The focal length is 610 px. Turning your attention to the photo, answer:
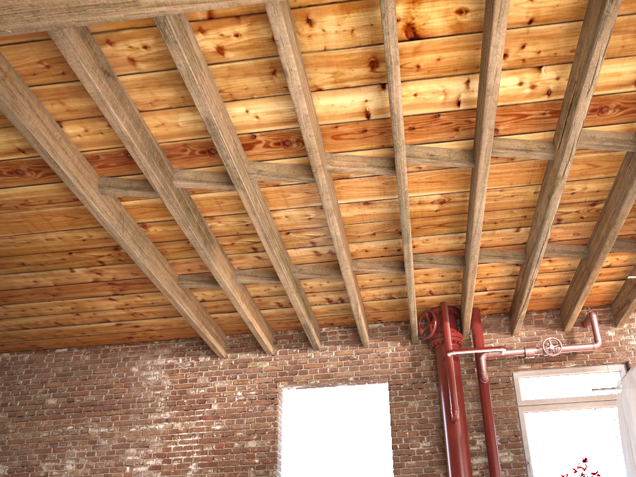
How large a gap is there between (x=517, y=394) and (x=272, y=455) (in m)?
2.85

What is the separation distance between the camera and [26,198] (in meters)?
5.08

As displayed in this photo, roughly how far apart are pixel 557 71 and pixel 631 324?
4060mm

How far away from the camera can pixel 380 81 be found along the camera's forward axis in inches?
156

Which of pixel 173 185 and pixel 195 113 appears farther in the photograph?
pixel 173 185

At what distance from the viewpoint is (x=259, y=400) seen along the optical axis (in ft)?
23.2

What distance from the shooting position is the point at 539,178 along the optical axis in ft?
15.8

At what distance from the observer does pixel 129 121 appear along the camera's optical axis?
4.07 m

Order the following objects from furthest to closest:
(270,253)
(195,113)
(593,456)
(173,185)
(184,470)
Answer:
1. (184,470)
2. (593,456)
3. (270,253)
4. (173,185)
5. (195,113)

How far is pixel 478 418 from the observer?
21.3 ft

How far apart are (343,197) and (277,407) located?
10.1 feet

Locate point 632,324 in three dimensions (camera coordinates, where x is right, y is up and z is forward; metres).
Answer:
(3.62, -0.98, 6.71)

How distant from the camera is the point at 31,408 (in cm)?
751

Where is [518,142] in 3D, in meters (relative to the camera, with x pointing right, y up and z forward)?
(1.46, 0.70, 4.41)

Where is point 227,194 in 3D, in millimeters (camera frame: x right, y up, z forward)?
(-736, 351, 5028)

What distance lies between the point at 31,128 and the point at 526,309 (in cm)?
484

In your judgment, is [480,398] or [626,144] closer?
[626,144]

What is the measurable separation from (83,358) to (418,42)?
598 centimetres

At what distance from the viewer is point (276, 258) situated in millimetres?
5360

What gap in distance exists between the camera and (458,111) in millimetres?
4194

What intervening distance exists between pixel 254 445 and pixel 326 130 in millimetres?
4032

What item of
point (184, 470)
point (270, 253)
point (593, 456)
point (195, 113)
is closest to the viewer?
point (195, 113)

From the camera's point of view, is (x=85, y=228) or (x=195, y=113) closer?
(x=195, y=113)
